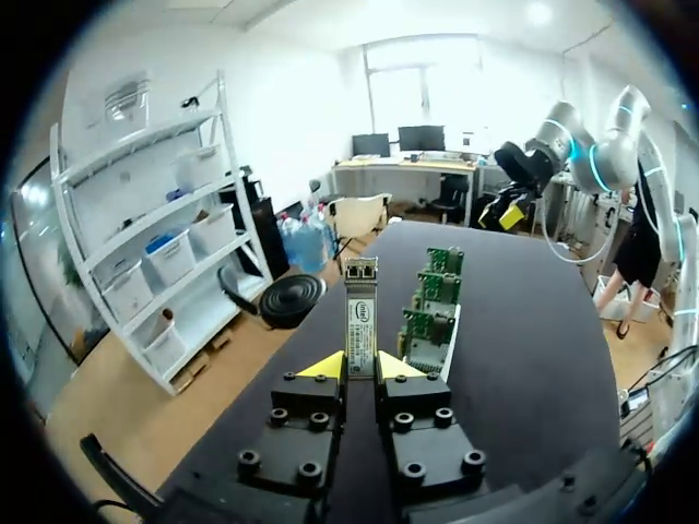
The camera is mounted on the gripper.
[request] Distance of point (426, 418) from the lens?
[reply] 2.8 inches.
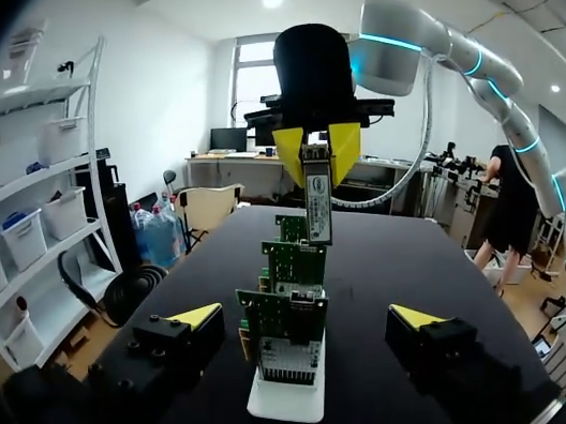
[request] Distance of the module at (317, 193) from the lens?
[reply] 4.7 inches.
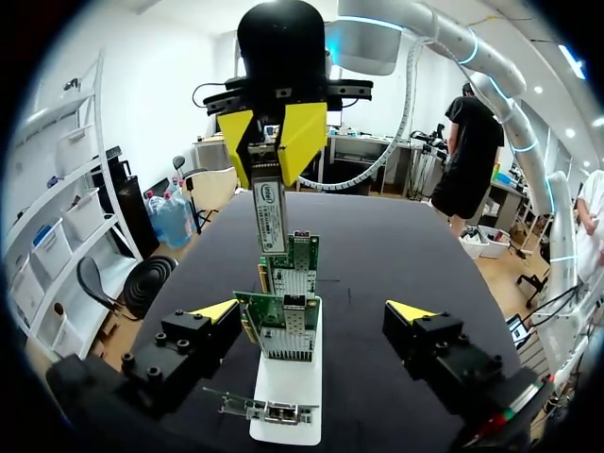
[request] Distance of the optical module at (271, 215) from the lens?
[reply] 3.7 inches.
